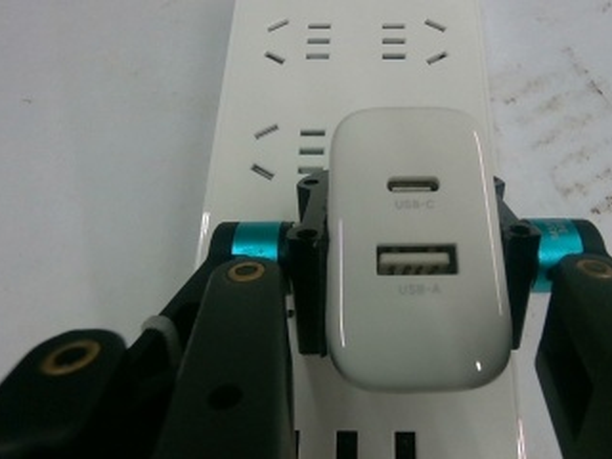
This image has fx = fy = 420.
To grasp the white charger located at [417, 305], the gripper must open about 33mm.
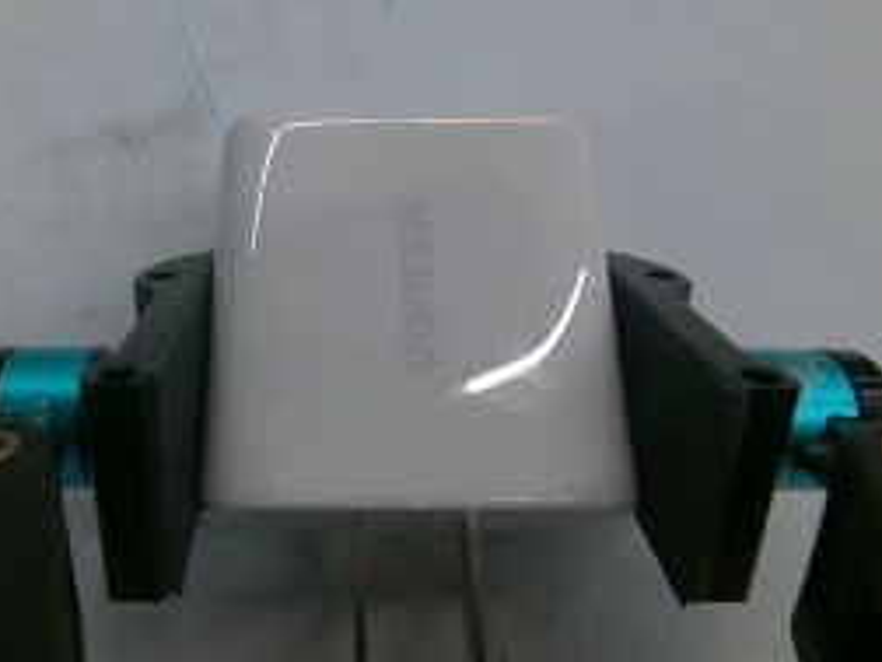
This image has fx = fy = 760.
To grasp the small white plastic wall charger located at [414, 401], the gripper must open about 41mm.
